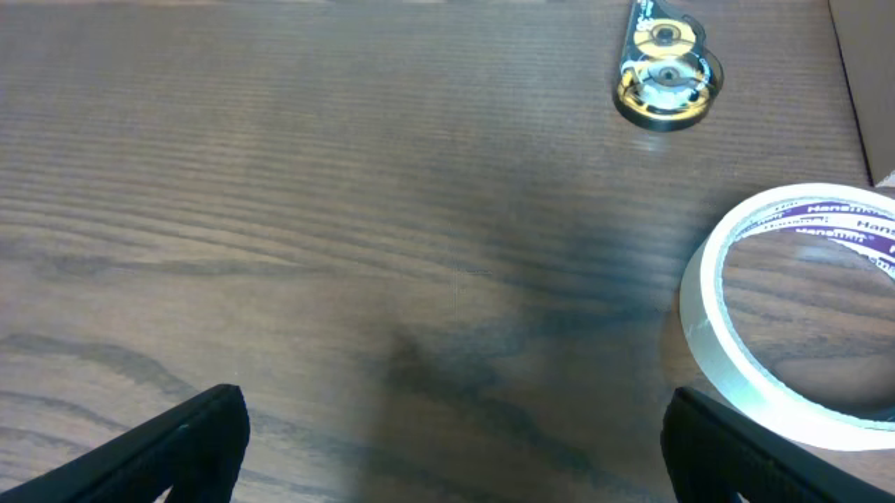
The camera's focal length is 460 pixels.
- How far left or right should I steer the arm to line up with the white tape roll?
- 147 millimetres right, roughly.
- How far left or right should I steer the arm to line up with the black-and-yellow correction tape dispenser?
- 103 millimetres right, roughly.
- Relative to the claw's center line in the wrist camera, how far up or down is the black-and-yellow correction tape dispenser?
- Looks like 56 millimetres up.
- From the tips of the fingers, how far forward along the approach axis is the white tape roll?
- It's 87 millimetres.
